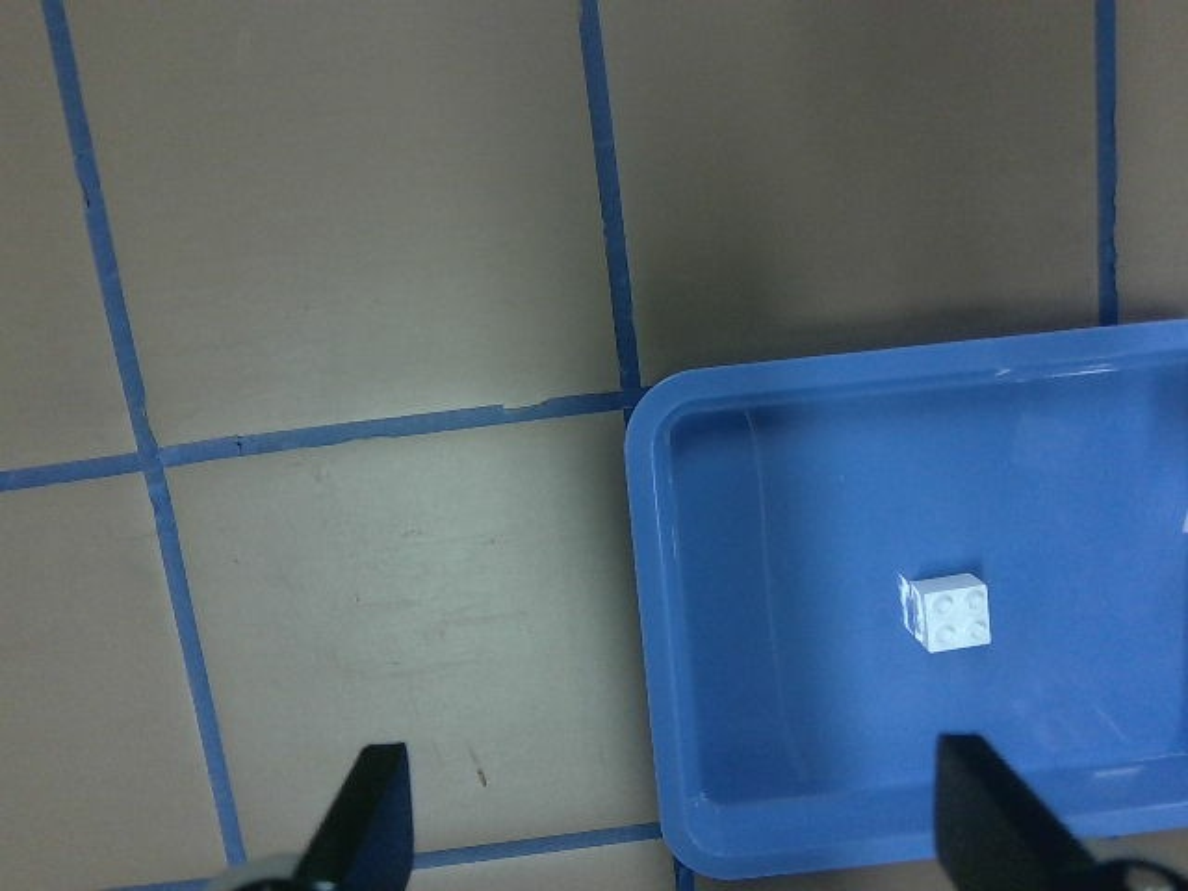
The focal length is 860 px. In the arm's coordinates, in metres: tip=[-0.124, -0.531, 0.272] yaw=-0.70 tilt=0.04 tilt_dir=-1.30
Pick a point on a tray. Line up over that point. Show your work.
Tray: pixel (1021, 463)
Where the gripper would land: (608, 487)
Gap right in the image ≈ 0.211 m
Gap up in the image ≈ 0.007 m
Image right, in the arm's axes = (cos(yaw), sin(yaw)) = (cos(-0.70), sin(-0.70)) = (0.765, -0.644)
Image up, in the arm's axes = (-sin(yaw), cos(yaw)) = (0.644, 0.765)
Move = gap right * image right + gap up * image up = 0.211 * (0.765, -0.644) + 0.007 * (0.644, 0.765) = (0.166, -0.131) m
New position = tip + move = (-0.124, -0.531) + (0.166, -0.131) = (0.042, -0.662) m
Distance to move = sqrt(0.166^2 + (-0.131)^2) = 0.211 m
Lined up already (within 0.02 m)? 0.211 >= 0.02, so no
